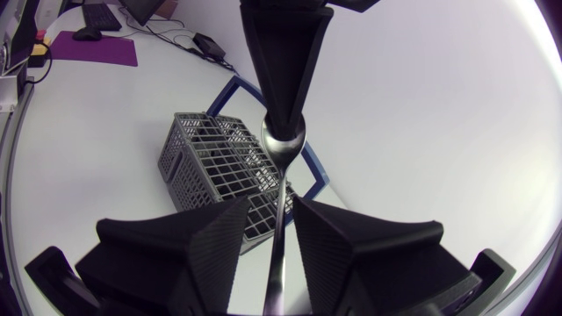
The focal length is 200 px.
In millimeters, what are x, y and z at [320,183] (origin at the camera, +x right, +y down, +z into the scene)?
(53, 40, 219)

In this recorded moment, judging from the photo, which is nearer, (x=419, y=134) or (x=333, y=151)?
(x=419, y=134)

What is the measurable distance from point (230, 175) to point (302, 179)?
0.410 meters

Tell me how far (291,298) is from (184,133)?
0.334 metres

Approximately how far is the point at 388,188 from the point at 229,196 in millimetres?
608

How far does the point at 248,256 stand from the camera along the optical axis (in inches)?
12.30

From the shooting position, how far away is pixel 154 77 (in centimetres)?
51.0

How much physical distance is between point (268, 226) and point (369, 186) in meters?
0.559

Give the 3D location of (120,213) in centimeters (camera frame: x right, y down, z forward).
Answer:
(-22.3, 9.7, 21.9)

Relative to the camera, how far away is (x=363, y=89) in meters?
0.660

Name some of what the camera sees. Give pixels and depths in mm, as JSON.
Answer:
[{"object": "basket", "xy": [211, 150], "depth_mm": 272}]

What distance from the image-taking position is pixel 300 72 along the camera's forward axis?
98 mm

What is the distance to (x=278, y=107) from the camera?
10.3cm

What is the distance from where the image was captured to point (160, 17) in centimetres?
99.8

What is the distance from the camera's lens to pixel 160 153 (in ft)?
1.154

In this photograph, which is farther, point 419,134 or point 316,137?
point 316,137

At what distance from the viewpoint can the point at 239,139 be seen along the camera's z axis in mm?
339

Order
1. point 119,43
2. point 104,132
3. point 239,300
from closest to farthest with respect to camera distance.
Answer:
point 239,300 → point 104,132 → point 119,43
